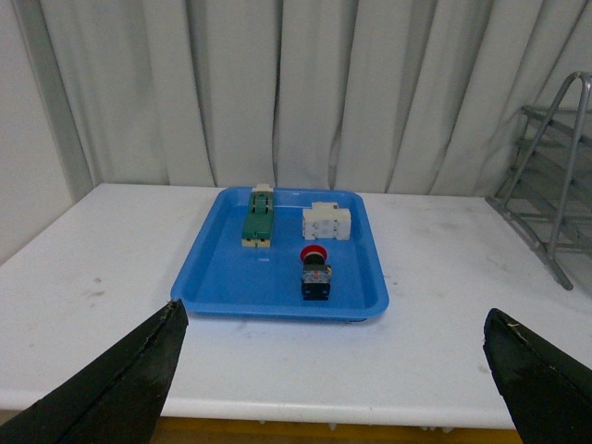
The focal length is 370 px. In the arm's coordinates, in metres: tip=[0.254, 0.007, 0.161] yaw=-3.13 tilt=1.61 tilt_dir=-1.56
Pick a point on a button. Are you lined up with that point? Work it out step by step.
Button: at (315, 272)
Where the gripper would land if it went straight down: below the image
Offset right in the image ≈ 0.026 m
Offset up in the image ≈ 0.318 m
Image right, in the arm's axes = (cos(yaw), sin(yaw)) = (cos(-3.13), sin(-3.13)) = (-1.000, -0.012)
Image up, in the arm's axes = (-sin(yaw), cos(yaw)) = (0.012, -1.000)
Move = offset right × image right + offset up × image up = 0.026 × (-1.000, -0.012) + 0.318 × (0.012, -1.000) = (-0.022, -0.318) m
Goal = tip + move = (0.254, 0.007) + (-0.022, -0.318) = (0.232, -0.311) m
Distance to move = √((-0.022)² + (-0.318)²) = 0.319 m
Lined up (within 0.02 m)? 0.319 ≥ 0.02, so no
